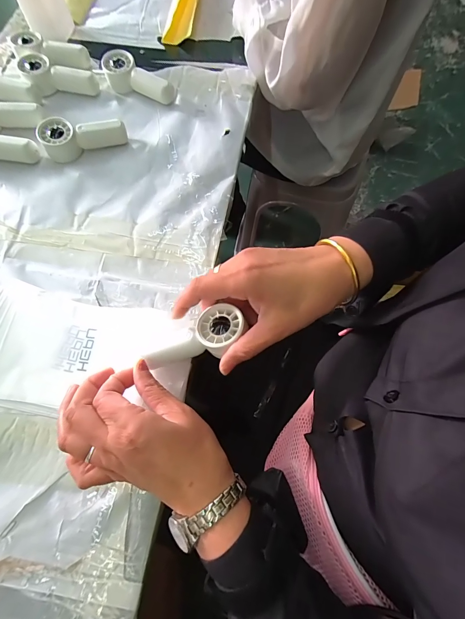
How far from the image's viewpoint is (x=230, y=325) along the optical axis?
0.965 ft

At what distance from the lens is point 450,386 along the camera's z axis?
0.183 m

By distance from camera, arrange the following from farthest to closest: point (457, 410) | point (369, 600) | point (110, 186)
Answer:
1. point (110, 186)
2. point (369, 600)
3. point (457, 410)

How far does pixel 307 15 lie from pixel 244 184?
2.678 ft

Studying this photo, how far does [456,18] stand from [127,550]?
100.44 inches

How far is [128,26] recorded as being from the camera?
0.538m

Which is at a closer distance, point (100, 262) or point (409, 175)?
point (100, 262)

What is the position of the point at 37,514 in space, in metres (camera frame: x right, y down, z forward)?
(-0.180, 0.189, 0.286)

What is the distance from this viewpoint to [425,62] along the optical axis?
162.1cm

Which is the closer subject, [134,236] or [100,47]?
[134,236]

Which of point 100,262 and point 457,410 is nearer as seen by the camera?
point 457,410

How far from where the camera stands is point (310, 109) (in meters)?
0.509

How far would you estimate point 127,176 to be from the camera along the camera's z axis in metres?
0.427

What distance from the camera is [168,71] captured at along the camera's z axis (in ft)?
1.650

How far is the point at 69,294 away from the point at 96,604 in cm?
29.6

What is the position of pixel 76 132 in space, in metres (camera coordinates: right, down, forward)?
(-0.210, -0.238, 0.417)

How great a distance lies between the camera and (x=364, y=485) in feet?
0.825

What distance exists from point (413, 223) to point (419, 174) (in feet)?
4.436

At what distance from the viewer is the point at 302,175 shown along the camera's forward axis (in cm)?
66.7

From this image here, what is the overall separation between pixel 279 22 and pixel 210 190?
259mm

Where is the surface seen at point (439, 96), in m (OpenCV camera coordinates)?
(0.962, -0.991, 1.443)

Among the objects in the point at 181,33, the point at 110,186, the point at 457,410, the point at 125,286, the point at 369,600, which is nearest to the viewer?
the point at 457,410

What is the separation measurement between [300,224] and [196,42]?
0.823 metres
